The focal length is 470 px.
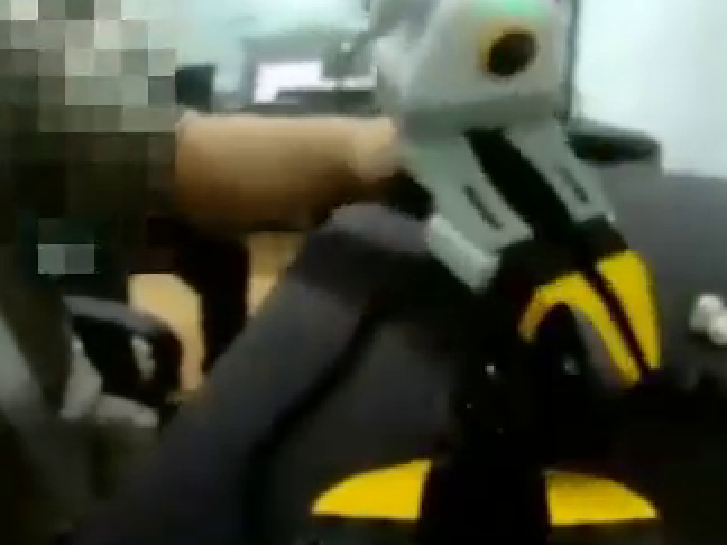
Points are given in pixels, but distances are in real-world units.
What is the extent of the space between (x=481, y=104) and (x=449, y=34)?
0.122ft

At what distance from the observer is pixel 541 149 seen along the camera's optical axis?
20.1 cm

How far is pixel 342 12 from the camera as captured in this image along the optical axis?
236.4cm

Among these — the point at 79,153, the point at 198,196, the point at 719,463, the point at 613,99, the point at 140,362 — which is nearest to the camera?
the point at 719,463

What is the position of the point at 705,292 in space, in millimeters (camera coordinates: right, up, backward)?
(195, -14, -223)

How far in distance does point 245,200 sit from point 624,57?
4.988 ft

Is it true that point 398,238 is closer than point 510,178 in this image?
No

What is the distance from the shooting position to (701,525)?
0.296 feet

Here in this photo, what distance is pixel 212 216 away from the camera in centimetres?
33.4

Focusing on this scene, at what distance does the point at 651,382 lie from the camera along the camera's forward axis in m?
0.155

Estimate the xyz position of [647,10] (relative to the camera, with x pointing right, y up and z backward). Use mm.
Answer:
(809, 805, -1085)

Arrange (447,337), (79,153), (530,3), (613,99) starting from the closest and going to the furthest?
1. (530,3)
2. (447,337)
3. (79,153)
4. (613,99)

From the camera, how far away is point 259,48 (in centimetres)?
247.8

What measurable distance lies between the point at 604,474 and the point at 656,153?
1306mm

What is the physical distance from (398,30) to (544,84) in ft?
0.225

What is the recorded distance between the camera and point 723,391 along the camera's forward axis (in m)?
0.140

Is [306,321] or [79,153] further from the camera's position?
[79,153]

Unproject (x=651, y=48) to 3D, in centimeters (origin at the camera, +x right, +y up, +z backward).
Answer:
(81.8, 67.6, -110.4)

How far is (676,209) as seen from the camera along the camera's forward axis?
402mm

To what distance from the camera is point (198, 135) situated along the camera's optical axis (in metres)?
0.319

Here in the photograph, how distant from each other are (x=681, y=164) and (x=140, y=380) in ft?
4.156

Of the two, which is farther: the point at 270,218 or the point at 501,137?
the point at 270,218

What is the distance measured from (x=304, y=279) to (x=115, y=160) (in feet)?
0.528
